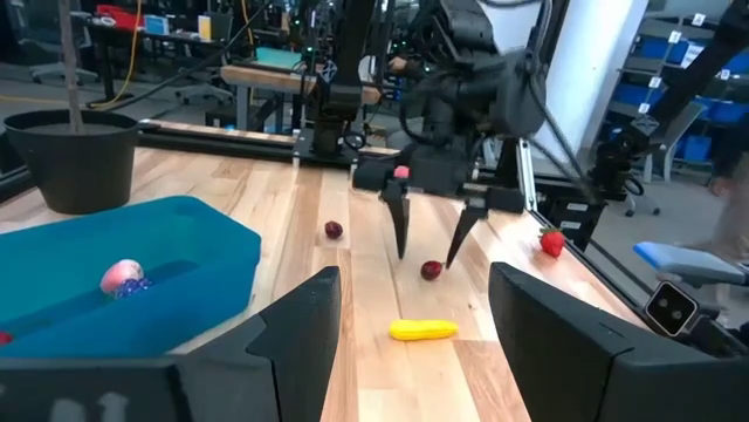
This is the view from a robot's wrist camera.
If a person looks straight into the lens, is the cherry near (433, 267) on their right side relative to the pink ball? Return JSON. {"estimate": "no"}
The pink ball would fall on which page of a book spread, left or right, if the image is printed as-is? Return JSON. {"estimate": "left"}
